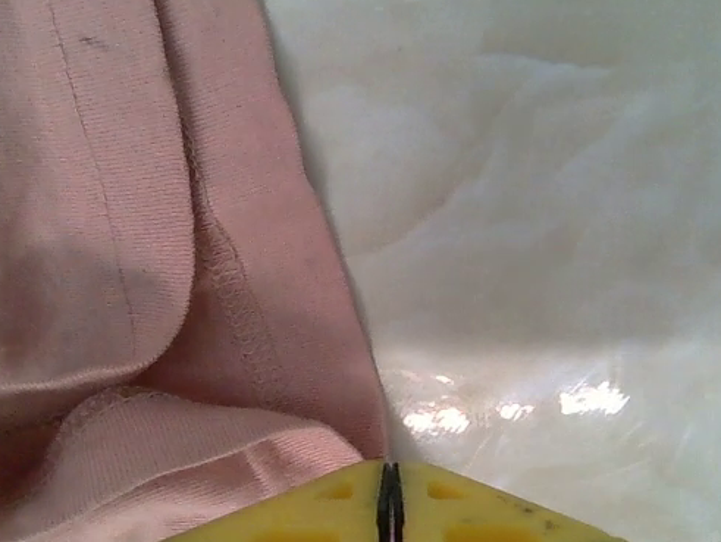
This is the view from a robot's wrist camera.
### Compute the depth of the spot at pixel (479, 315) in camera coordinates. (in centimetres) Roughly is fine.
11 cm

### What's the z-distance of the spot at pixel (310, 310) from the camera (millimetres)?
116 mm

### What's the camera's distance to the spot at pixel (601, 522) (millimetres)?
122 mm

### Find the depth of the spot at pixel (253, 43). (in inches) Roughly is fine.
4 in

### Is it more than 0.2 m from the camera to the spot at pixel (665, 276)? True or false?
False

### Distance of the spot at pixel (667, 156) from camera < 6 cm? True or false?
False

